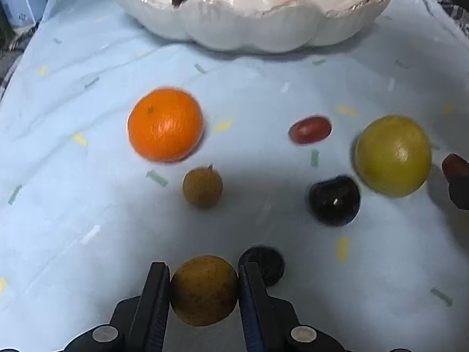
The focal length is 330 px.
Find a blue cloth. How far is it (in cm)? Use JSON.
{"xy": [64, 226], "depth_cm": 17.7}
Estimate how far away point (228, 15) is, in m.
0.20
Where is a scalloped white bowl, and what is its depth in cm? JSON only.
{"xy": [235, 13], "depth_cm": 19.6}
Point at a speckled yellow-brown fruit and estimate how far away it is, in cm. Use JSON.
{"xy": [206, 282], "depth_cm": 11.1}
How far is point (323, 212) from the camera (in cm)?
16.2
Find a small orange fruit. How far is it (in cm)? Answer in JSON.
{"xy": [167, 123], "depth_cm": 18.2}
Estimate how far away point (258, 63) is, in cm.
25.7
